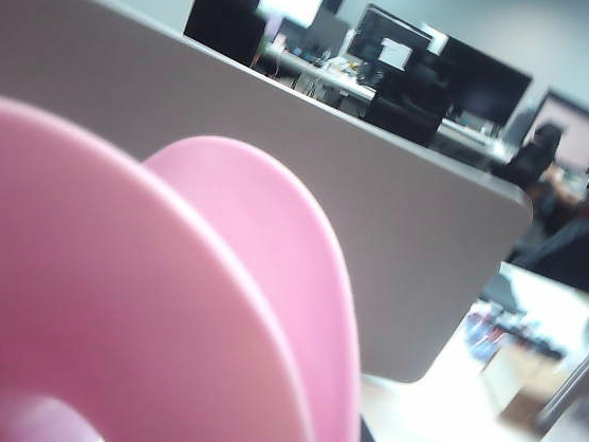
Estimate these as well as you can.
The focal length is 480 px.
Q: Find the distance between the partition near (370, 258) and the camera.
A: 0.606 meters
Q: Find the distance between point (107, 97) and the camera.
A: 0.531 meters
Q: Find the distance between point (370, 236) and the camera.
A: 0.589 meters
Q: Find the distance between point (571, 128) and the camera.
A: 2.996 meters
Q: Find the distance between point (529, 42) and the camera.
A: 3.645 meters
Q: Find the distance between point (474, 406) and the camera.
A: 0.748 meters
